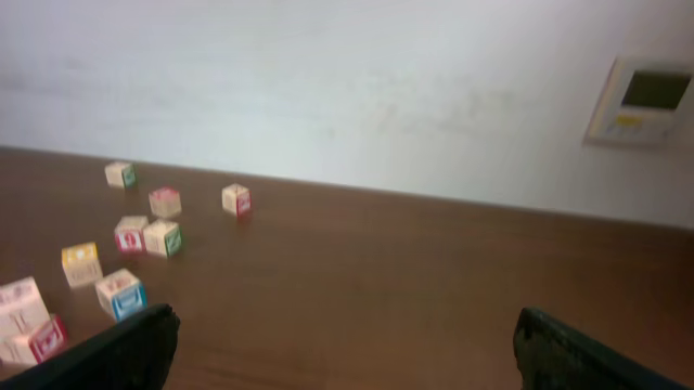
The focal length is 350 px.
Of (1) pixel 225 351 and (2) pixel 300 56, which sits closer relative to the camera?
(1) pixel 225 351

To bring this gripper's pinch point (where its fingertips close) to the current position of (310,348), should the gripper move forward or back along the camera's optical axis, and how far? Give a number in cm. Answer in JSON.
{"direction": "forward", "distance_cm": 23.2}

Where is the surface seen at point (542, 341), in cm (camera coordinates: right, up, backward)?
(4.7, -3.5, -8.2)

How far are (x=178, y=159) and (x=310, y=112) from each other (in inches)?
10.97

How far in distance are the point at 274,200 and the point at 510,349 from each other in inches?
15.48

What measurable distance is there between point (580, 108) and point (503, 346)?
40.8cm

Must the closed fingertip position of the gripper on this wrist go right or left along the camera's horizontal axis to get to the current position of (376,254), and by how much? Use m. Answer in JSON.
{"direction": "right", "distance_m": 0.044}

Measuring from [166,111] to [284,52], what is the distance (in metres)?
0.25

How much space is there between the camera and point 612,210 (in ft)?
2.03

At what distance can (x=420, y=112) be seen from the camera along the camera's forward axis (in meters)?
0.58

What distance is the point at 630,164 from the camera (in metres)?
0.58

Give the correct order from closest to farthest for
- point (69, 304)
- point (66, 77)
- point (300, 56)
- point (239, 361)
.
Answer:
point (239, 361) → point (69, 304) → point (300, 56) → point (66, 77)

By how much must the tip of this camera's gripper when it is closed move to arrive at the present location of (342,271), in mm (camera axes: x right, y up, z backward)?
(-2, -61, -338)

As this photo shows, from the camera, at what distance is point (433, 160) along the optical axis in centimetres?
61.4

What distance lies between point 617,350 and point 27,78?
967 mm

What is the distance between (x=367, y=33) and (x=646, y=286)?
1.705ft

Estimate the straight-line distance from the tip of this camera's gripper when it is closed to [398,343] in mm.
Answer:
274

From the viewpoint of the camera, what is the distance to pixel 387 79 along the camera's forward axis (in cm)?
56.2

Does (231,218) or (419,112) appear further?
(419,112)

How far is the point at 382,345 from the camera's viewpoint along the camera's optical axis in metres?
0.34

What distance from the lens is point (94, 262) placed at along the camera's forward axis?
0.38 meters

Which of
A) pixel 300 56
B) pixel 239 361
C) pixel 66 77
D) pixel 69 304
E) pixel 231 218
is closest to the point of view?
pixel 239 361

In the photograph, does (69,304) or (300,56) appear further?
(300,56)

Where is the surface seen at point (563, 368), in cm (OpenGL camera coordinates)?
(4.7, -3.7, -7.4)

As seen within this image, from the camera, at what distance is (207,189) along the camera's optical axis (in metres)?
0.60

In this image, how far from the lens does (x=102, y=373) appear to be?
0.220 ft

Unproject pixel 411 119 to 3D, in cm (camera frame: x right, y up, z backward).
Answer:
(11.3, 12.4, -58.7)
